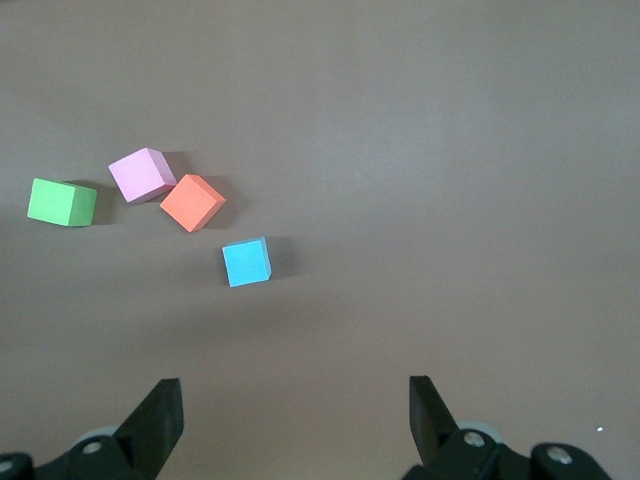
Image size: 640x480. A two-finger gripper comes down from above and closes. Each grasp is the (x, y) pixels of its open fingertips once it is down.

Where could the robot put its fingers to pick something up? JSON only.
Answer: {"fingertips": [[63, 229], [66, 173]]}

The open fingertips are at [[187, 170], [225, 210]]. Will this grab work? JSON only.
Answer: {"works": true}

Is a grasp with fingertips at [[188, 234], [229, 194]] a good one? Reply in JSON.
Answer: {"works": true}

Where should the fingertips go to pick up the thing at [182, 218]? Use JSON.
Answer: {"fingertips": [[192, 235], [212, 180]]}

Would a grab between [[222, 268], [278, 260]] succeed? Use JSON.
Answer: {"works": true}

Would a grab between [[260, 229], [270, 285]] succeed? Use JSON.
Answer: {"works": true}

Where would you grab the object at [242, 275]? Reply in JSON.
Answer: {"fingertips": [[221, 261], [277, 255]]}

